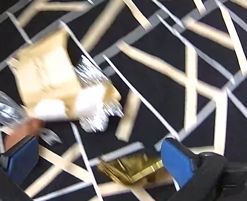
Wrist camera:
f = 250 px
Question: Distance from the black-and-cream patterned cloth at column 222, row 26 to the gold wrapper at column 132, row 167, in metres?
Answer: Measured in 3D, the distance from the gold wrapper at column 132, row 167 to the black-and-cream patterned cloth at column 222, row 26 is 0.178 metres.

Question: Can you tell how far the surface at column 11, row 89 is from the camera, in metres?
Answer: The camera sees the surface at column 11, row 89 at a depth of 0.250 metres.

Question: How far from the camera would you say the gold wrapper at column 132, row 167 is, in metres?
Answer: The gold wrapper at column 132, row 167 appears at a camera distance of 0.196 metres.

Question: Do you think the surface at column 115, row 196 or the surface at column 2, row 4 is closer to the camera?
Answer: Between the surface at column 115, row 196 and the surface at column 2, row 4, the lens is nearest to the surface at column 115, row 196.

Question: Tell me the distance between the camera and the black-and-cream patterned cloth at column 222, row 26. [metres]
Answer: The black-and-cream patterned cloth at column 222, row 26 is at a depth of 0.253 metres.

Question: Quick check: how far is the surface at column 2, row 4 from the surface at column 115, row 196, in metres?
Answer: The actual distance between the surface at column 2, row 4 and the surface at column 115, row 196 is close to 0.278 metres.

